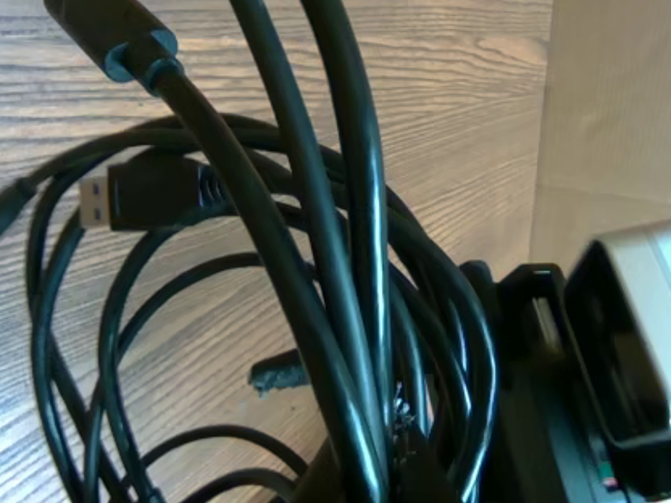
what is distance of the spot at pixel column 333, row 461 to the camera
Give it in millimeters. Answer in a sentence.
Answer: From the viewpoint of this photo, the spot at pixel column 333, row 461 is 71 mm away.
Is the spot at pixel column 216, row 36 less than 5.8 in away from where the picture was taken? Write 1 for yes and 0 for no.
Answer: 0
